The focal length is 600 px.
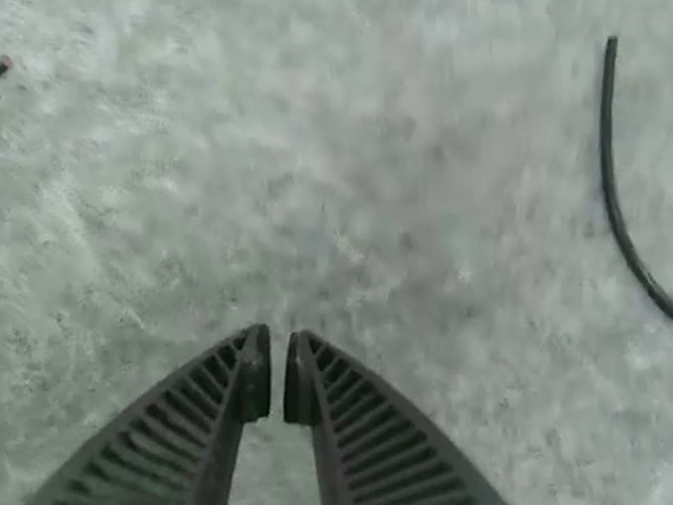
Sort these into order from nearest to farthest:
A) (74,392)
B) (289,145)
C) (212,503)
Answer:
(212,503) → (74,392) → (289,145)

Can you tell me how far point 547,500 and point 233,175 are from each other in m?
0.138

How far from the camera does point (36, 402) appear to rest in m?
0.164

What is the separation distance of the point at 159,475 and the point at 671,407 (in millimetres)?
178

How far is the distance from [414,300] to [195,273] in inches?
2.73

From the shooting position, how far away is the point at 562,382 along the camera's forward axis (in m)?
0.197

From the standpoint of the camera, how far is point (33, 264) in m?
0.173

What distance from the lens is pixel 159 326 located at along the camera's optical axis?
176 mm

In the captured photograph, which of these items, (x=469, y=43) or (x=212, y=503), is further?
(x=469, y=43)

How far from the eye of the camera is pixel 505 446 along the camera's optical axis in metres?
0.188

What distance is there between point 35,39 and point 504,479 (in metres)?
0.202

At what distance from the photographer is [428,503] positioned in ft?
0.277

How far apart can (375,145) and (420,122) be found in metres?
0.019

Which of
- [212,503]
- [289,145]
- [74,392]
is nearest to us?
[212,503]

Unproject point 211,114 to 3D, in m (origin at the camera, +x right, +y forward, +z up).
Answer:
(-0.041, 0.196, 0.045)

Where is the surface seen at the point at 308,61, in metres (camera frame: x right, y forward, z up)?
(-0.010, 0.208, 0.066)

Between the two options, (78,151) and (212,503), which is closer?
(212,503)

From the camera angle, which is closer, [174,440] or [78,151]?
[174,440]

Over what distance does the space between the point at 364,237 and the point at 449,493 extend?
116 mm

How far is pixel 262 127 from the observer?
19.8 centimetres

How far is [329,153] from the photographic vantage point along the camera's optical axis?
0.658 feet

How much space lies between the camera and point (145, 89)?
19.3cm

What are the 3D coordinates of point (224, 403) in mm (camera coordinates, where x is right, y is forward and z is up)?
(-20, 105, -26)
